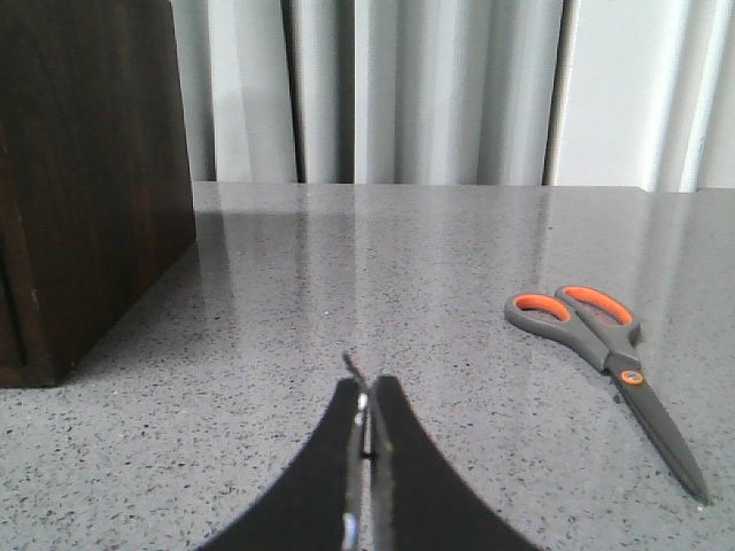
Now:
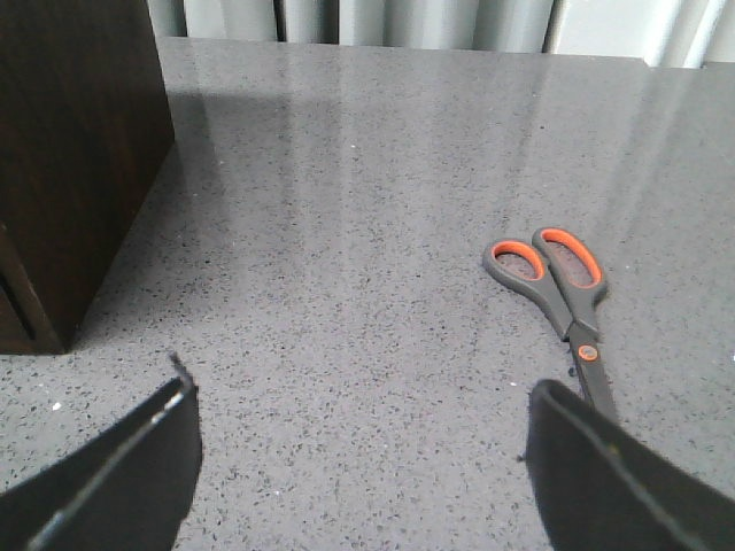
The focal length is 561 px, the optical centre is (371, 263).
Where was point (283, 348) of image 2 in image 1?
[292, 381]
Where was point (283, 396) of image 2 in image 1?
[290, 420]
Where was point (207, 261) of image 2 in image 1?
[217, 317]
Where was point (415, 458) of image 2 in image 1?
hidden
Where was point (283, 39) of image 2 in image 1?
[302, 182]
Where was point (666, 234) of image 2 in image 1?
[694, 295]
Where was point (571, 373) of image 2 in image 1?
[616, 400]
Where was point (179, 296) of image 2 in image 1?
[185, 343]
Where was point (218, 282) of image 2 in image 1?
[227, 333]
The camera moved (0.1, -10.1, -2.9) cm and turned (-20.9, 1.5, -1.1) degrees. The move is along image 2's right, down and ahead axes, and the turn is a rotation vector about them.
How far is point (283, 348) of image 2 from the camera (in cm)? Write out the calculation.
Match in image 1: (292, 381)
Lens distortion: small
Without the rotation = (292, 381) rotated by (20.9, -1.5, 1.1) degrees = (277, 172)
Parallax in y = 172 - 348 = -176 px
Pixels from centre = 172 - 263 = -91 px
Depth = (focal length × move down - pixels from centre × move ahead) / parallax = (561 × (-10.1) - (-91) × (-2.9)) / (-176) = (-5666.1 - 263.9) / (-176) = -5930 / (-176) = 33.7 cm
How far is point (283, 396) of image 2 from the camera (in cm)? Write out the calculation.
Match in image 1: (290, 420)
Lens distortion: small
Without the rotation = (290, 420) rotated by (20.9, -1.5, 1.1) degrees = (277, 210)
Parallax in y = 210 - 396 = -186 px
Pixels from centre = 210 - 263 = -53 px
Depth = (focal length × move down - pixels from centre × move ahead) / parallax = (561 × (-10.1) - (-53) × (-2.9)) / (-186) = (-5666.1 - 153.7) / (-186) = -5819.8 / (-186) = 31.3 cm
